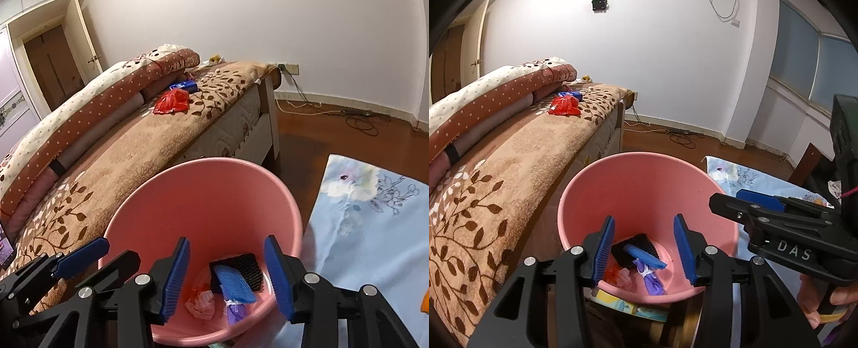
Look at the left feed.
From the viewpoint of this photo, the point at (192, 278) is 0.336 meters away.
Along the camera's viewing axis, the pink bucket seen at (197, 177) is 0.280 meters out.
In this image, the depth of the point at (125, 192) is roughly 0.329 meters.
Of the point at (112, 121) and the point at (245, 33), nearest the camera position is the point at (112, 121).
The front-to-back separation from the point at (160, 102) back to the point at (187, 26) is 0.992 meters.
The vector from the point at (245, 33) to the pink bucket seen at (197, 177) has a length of 1.572 meters.
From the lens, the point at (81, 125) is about 0.427 meters away.
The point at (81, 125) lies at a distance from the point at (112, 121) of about 0.106 meters.
